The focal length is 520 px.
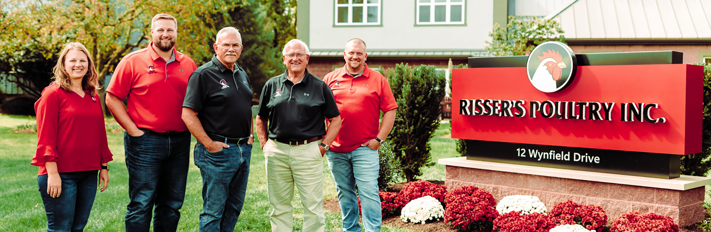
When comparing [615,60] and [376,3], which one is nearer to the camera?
[615,60]

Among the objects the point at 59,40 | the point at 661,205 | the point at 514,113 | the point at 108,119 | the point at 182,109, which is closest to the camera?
the point at 182,109

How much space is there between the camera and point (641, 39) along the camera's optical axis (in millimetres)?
13539

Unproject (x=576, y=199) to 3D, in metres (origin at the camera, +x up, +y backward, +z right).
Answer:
(-0.89, -5.61, 2.37)

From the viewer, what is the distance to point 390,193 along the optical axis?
6.30 meters

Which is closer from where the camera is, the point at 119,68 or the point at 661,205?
the point at 119,68

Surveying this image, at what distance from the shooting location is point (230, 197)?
13.9 ft

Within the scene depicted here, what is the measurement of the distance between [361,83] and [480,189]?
233cm

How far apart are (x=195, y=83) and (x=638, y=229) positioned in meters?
3.96

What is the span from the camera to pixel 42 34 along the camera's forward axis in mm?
15914

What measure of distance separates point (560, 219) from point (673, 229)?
38.0 inches

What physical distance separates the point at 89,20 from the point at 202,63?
25.4ft

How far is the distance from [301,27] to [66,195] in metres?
15.8

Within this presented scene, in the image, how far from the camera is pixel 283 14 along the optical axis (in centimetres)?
3734

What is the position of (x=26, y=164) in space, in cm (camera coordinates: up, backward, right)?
(-95, -1030, -649)

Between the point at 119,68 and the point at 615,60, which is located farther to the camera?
the point at 615,60

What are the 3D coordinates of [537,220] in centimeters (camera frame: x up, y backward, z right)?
(-100, -499, 174)

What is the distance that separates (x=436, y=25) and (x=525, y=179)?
1268cm

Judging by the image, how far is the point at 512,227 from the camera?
16.0 feet

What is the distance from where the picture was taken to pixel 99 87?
3.75 metres

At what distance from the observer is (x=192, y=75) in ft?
12.7

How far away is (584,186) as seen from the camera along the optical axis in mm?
5551

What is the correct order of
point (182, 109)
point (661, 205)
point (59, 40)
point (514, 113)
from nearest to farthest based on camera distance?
1. point (182, 109)
2. point (661, 205)
3. point (514, 113)
4. point (59, 40)
